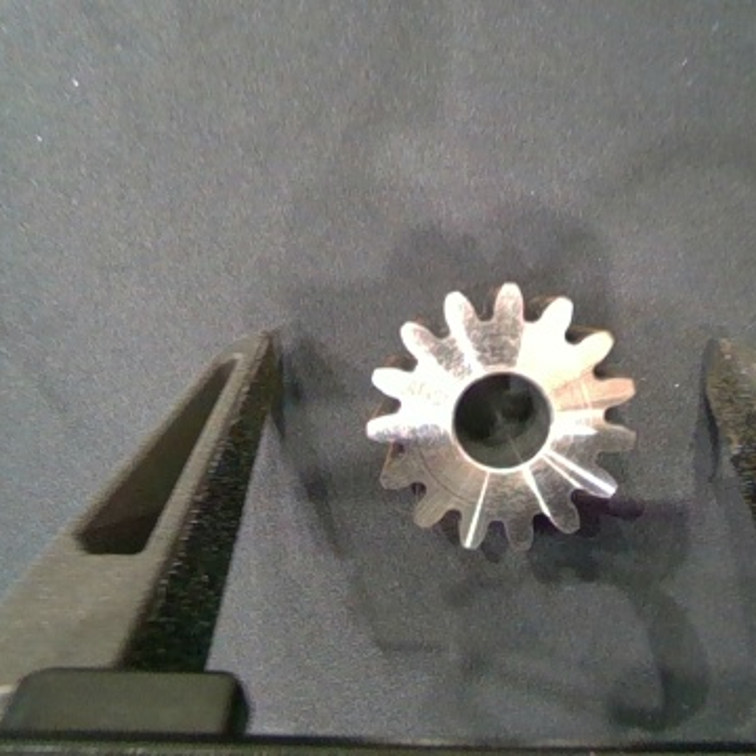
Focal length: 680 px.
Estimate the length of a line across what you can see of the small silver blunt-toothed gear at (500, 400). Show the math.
Actual span ~ 3.7 cm
Edges: (500, 288), (500, 521)
Span in the image = 521 - 288 = 233 px
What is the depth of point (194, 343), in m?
0.131
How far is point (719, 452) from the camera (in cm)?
13.4
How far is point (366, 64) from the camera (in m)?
0.124
